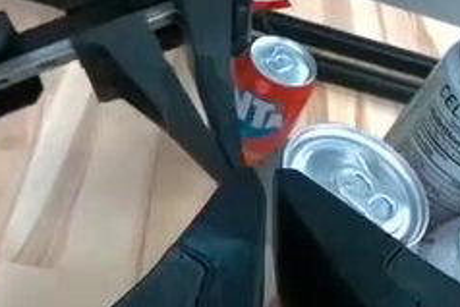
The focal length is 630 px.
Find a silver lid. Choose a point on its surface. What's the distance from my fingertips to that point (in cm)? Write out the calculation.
Where the fingertips would meet: pixel (281, 198), depth ~ 10.9 cm
Silver lid: pixel (346, 159), depth ~ 22.2 cm
Ahead = object depth - fingertip depth = 22.2 - 10.9 = 11.3 cm
Right of the fingertips ~ 3.4 cm
Down from the fingertips ~ 0.5 cm
Total distance = sqrt(ahead**2 + right**2 + down**2) = sqrt(11.3**2 + 3.4**2 + 0.5**2) = 11.8 cm
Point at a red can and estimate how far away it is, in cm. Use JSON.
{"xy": [273, 68], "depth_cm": 47.3}
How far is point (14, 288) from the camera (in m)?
0.422
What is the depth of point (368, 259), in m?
0.072
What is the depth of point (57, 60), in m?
0.258
